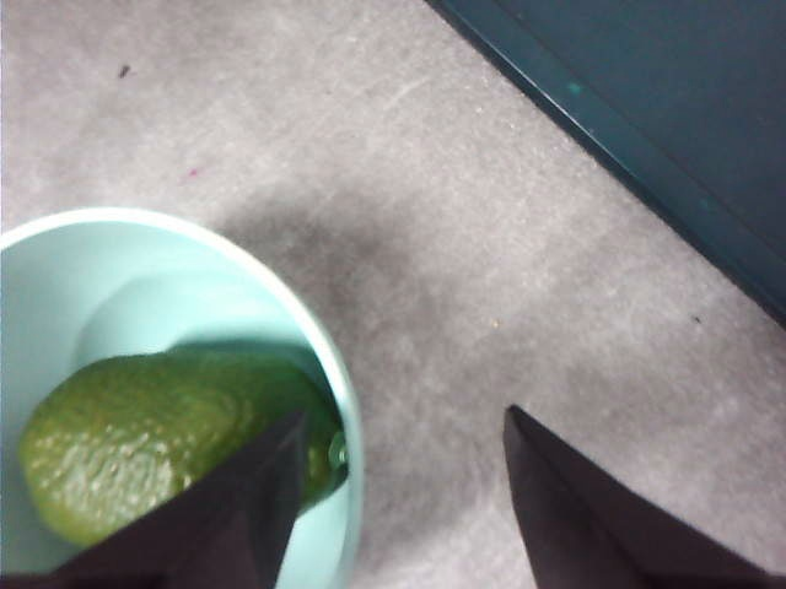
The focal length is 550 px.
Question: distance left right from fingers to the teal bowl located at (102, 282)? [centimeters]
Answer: 8.4 centimeters to the left

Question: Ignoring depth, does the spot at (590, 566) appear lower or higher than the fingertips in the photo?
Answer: lower

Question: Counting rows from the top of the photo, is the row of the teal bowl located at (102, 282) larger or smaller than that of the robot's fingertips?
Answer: smaller

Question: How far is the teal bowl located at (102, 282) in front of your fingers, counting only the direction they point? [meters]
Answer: ~0.041 meters

